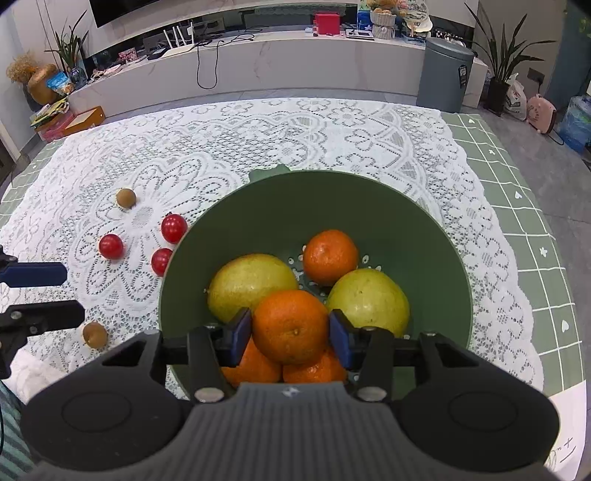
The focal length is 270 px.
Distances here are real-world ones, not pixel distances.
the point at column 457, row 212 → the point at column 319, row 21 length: 144 cm
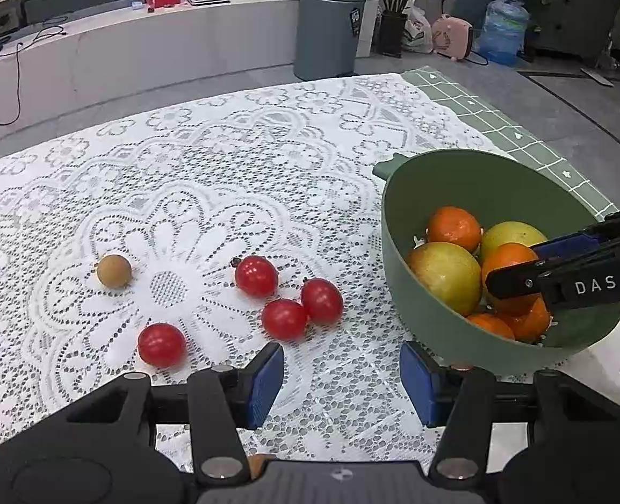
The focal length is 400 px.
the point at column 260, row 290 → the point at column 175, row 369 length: 8 cm
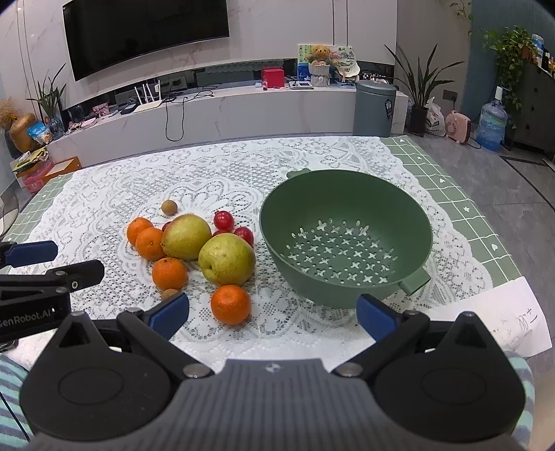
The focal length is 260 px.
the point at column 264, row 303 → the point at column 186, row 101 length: 157 cm
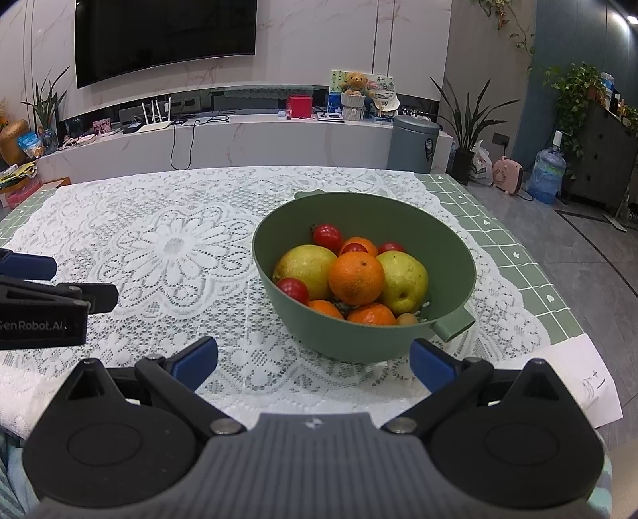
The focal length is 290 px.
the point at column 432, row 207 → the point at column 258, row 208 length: 30 cm
